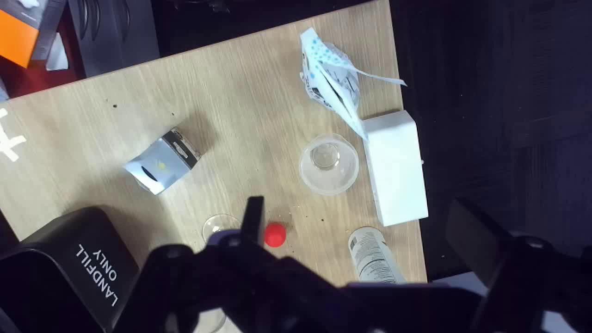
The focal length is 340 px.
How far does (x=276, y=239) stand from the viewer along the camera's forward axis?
0.610 m

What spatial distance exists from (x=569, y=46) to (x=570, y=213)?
77.6cm

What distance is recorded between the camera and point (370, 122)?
557mm

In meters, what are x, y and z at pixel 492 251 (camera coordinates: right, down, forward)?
(0.073, 0.031, 0.127)

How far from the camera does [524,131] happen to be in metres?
1.469

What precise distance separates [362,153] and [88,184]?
0.498 m

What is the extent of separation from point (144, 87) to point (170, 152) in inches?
5.44

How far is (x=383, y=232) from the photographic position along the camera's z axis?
2.177 feet

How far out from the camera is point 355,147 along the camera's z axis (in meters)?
0.603

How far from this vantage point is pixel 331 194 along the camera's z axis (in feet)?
1.994

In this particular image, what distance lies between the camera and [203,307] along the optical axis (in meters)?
0.115

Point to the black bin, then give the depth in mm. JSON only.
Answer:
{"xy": [88, 252], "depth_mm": 552}

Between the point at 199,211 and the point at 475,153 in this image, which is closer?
the point at 199,211

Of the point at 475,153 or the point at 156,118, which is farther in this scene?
the point at 475,153

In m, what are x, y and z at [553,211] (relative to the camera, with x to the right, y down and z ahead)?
(1.216, 0.204, 1.606)

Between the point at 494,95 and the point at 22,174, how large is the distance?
157.2 cm

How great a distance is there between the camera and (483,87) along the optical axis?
1.401 meters

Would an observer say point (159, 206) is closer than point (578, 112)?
Yes
